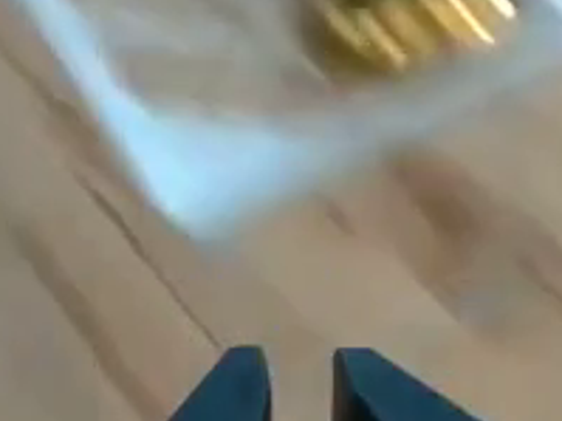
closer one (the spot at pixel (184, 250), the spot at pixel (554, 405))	The spot at pixel (554, 405).
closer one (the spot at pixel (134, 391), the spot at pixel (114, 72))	The spot at pixel (114, 72).
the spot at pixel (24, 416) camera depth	38.3 centimetres.
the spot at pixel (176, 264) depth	42.3 centimetres.
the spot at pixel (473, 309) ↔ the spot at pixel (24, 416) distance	19.6 centimetres.
